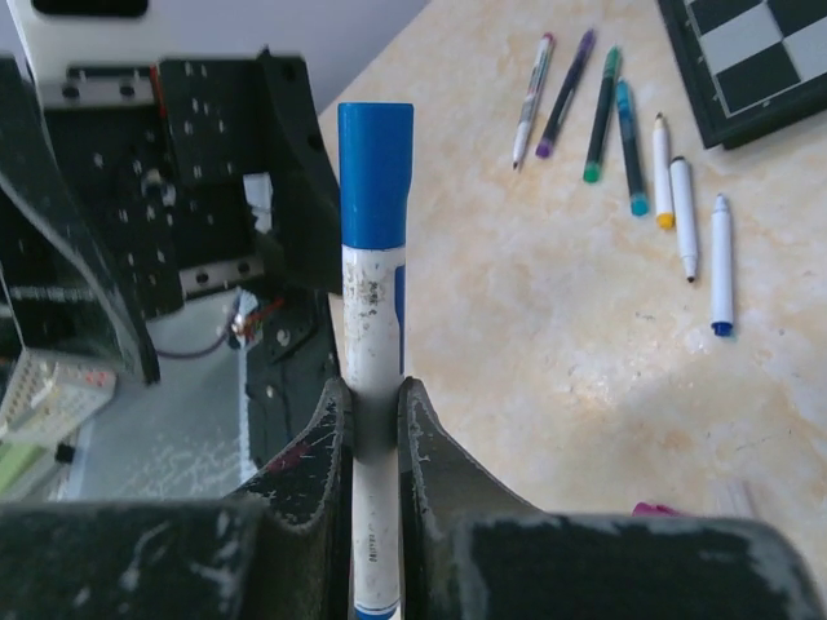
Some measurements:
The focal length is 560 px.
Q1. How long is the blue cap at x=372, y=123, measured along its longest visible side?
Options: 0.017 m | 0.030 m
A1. 0.030 m

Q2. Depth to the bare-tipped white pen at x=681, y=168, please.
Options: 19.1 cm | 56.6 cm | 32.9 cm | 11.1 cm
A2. 32.9 cm

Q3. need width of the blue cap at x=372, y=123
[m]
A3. 0.015 m

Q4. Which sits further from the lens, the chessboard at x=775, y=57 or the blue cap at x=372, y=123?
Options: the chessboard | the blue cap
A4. the chessboard

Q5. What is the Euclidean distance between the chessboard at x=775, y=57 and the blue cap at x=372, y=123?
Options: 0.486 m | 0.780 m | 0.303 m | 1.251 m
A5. 0.303 m

